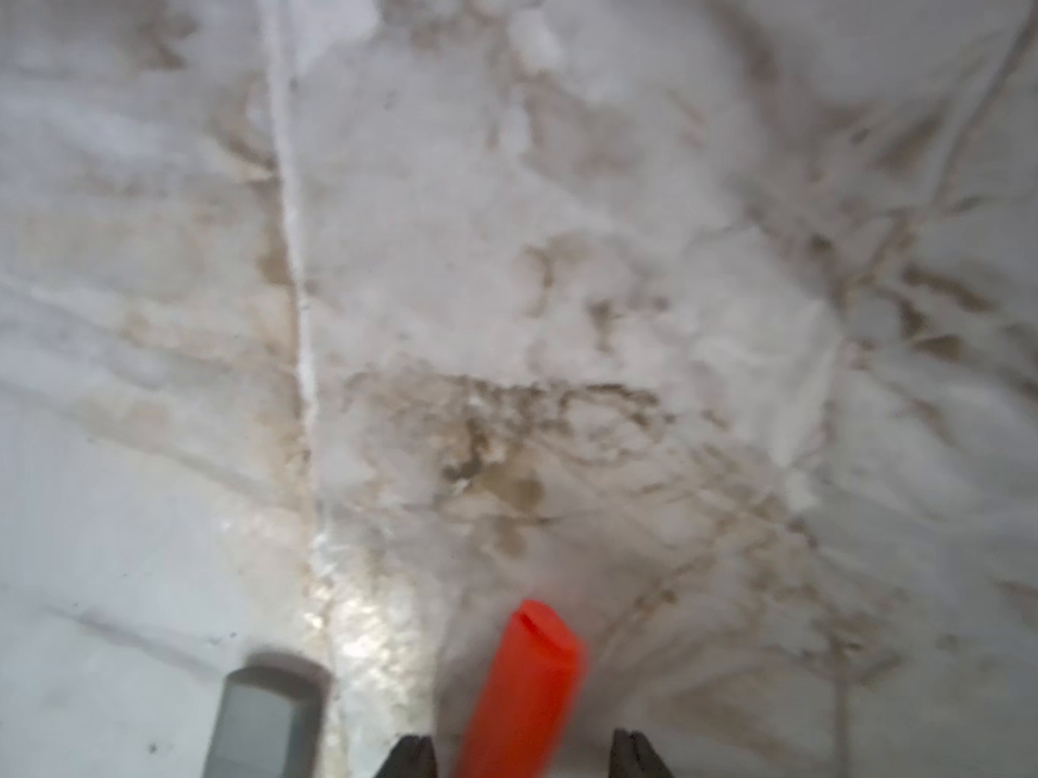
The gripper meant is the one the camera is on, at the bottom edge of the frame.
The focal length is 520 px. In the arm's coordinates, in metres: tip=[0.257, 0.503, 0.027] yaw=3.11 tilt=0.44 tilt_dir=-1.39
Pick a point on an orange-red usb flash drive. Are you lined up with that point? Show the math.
Orange-red usb flash drive: pixel (537, 670)
Going straight down, the gripper lands at: (529, 761)
Gap right in the picture ≈ 0.002 m
Gap up in the picture ≈ 0.016 m
Picture right, in the arm's axes = (cos(yaw), sin(yaw)) = (cos(3.11), sin(3.11)) = (-1.000, 0.032)
Picture up, in the arm's axes = (-sin(yaw), cos(yaw)) = (-0.032, -1.000)
Move = gap right × picture right + gap up × picture up = 0.002 × (-1.000, 0.032) + 0.016 × (-0.032, -1.000) = (-0.003, -0.016) m
Goal = tip + move = (0.257, 0.503) + (-0.003, -0.016) = (0.254, 0.487) m
Length of the move = √((-0.003)² + (-0.016)²) = 0.016 m
Lined up (within 0.02 m)? 0.016 < 0.02, so yes
